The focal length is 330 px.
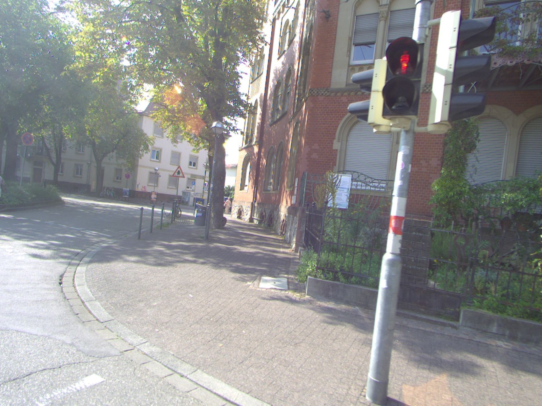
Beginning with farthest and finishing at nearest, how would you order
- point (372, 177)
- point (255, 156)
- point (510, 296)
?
point (255, 156)
point (372, 177)
point (510, 296)

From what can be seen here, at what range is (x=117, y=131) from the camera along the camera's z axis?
3471 centimetres

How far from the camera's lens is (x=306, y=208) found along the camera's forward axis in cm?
967

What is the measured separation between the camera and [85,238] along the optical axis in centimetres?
915

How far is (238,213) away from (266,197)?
5178 millimetres

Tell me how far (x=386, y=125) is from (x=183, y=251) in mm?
6743

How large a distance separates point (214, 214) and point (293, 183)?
12.1 feet

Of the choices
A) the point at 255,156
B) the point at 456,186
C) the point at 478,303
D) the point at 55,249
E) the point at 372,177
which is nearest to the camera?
the point at 478,303

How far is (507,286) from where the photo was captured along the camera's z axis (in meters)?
4.85

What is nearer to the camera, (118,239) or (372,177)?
(118,239)

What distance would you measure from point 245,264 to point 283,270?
2.97 ft

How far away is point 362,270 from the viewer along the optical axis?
208 inches

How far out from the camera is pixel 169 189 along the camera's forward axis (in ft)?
144

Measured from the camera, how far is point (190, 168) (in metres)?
45.6

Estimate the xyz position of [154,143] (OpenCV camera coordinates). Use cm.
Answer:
(-1457, -718, 4188)

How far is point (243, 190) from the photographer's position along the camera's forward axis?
80.2ft

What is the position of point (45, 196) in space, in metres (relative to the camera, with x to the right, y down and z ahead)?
(-12.60, -0.36, 18.43)

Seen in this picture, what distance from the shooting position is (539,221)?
753 cm

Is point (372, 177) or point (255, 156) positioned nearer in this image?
point (372, 177)

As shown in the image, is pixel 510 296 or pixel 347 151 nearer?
pixel 510 296

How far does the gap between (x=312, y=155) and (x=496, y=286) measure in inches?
301

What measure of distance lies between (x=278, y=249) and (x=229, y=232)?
13.6 ft

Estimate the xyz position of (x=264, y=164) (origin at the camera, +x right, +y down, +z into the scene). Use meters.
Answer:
(-0.41, -2.36, 21.32)
